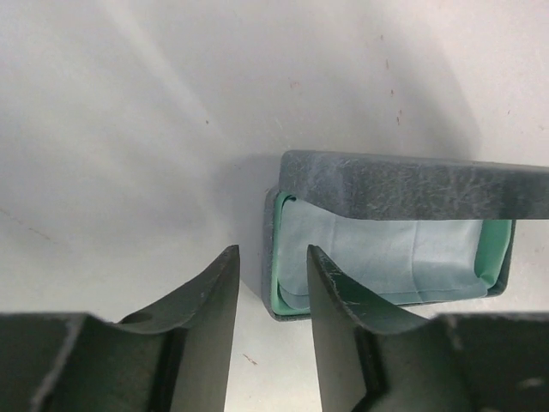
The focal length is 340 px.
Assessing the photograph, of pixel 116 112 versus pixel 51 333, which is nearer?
pixel 51 333

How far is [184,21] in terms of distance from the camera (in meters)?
0.149

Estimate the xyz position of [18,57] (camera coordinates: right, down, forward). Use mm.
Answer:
(-103, -60, 131)

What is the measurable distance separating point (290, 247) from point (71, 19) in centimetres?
13.9

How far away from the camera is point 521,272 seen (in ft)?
0.788

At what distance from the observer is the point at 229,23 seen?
0.155 meters

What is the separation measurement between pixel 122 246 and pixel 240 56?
0.344 feet

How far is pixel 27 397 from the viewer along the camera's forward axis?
1.17 inches

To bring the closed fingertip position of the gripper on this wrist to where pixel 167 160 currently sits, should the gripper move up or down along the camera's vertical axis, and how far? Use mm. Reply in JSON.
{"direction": "up", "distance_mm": 40}

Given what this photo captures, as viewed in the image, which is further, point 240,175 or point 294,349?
point 294,349

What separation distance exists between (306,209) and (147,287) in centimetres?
8.7

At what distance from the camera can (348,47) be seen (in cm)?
17.6

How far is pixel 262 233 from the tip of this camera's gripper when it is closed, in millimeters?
25

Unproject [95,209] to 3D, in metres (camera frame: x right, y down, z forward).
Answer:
(-0.080, 0.000, 0.147)

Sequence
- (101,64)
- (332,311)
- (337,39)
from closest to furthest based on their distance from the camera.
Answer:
(332,311) < (101,64) < (337,39)

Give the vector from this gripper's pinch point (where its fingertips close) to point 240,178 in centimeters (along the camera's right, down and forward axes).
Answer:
(-1.6, -3.2, 1.7)

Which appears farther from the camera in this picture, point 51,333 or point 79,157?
point 79,157

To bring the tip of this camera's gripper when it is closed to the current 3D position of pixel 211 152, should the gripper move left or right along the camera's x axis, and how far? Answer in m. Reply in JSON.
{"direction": "left", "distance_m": 0.030}

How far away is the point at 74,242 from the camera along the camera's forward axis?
0.478 feet

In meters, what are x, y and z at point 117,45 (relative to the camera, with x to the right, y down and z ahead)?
(-0.068, -0.070, 0.142)

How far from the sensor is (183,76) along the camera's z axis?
0.152 meters

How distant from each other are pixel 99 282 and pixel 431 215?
0.140 meters

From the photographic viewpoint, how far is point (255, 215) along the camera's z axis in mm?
171

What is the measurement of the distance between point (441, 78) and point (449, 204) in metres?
0.133

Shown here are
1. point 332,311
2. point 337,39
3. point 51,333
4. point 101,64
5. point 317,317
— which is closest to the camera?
point 51,333

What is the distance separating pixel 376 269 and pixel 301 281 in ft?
0.157

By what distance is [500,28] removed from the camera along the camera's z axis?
0.207 meters
